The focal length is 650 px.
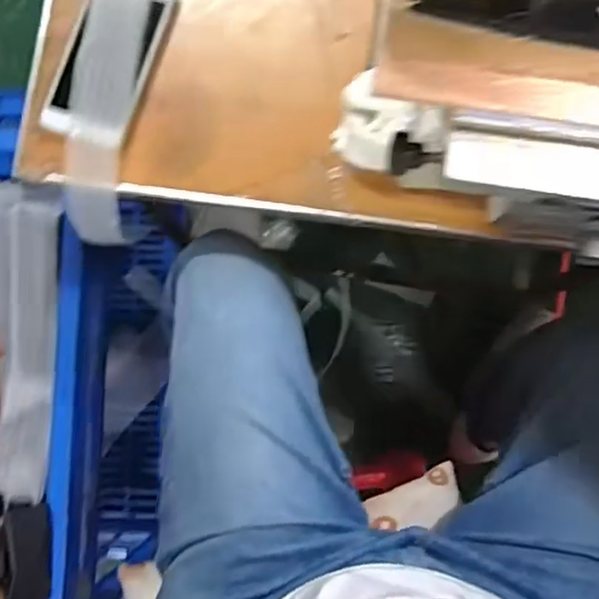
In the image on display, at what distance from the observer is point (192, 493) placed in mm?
542

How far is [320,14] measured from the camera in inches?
22.55

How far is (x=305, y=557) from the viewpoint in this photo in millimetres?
549

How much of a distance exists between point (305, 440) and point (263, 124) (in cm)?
28.2

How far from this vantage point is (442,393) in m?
1.251

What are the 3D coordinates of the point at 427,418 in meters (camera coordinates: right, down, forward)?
(0.240, 0.230, 1.259)

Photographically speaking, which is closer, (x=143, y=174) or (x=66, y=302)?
(x=143, y=174)

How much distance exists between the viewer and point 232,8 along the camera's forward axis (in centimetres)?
56.8

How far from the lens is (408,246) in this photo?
1214 mm

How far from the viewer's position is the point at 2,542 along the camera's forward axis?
0.440m

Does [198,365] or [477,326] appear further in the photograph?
[477,326]

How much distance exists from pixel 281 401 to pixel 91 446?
28.5cm

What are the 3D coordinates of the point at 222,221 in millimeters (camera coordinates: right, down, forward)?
(-122, -119, 1011)

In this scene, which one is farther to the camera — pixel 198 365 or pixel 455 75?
pixel 198 365

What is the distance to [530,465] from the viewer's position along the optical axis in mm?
624

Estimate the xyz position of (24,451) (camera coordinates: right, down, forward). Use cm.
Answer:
(-28.4, 15.7, 64.7)

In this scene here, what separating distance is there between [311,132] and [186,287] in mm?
179

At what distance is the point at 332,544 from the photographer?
56.1cm

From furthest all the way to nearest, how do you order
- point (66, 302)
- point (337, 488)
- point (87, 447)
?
point (87, 447) → point (66, 302) → point (337, 488)

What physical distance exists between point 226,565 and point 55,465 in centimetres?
20.6

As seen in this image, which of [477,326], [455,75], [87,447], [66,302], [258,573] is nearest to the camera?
[455,75]

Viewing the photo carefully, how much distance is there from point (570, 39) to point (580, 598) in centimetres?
45.1

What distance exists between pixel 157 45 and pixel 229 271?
20.4cm
